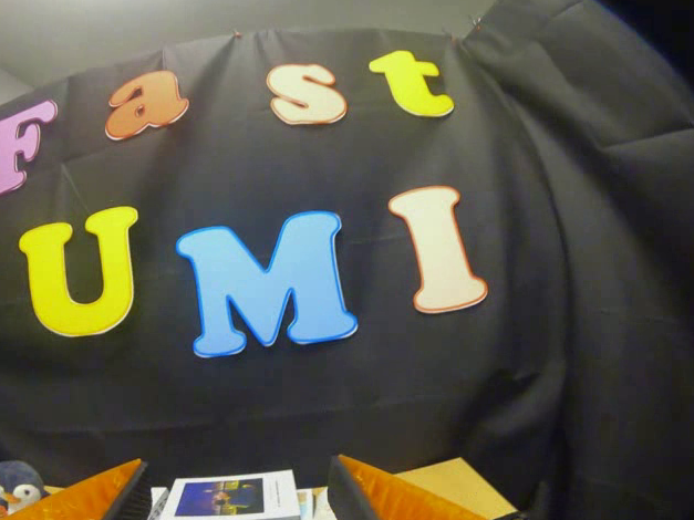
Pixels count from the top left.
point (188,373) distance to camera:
69.8 cm.
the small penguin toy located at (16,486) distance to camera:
28.0 cm.
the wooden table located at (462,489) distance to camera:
60.4 cm.
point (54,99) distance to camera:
76.9 cm.
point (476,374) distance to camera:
76.9 cm.
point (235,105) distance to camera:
83.0 cm.
